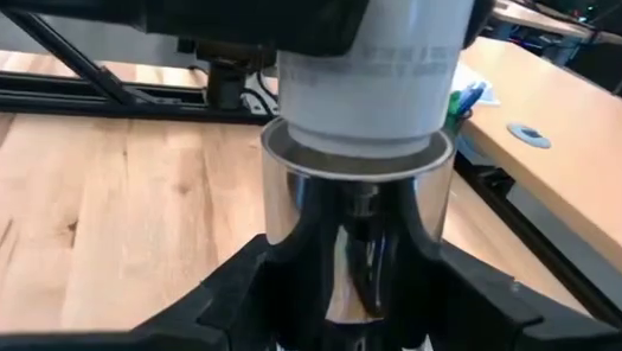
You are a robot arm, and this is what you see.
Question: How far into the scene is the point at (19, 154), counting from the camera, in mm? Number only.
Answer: 422

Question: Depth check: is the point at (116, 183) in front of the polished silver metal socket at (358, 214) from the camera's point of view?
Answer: No.

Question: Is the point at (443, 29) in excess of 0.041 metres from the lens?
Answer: Yes.

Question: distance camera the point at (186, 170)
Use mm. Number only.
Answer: 470

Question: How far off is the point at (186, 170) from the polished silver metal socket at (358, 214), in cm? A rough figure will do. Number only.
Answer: 43

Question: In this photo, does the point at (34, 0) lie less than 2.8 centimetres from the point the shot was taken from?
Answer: No.

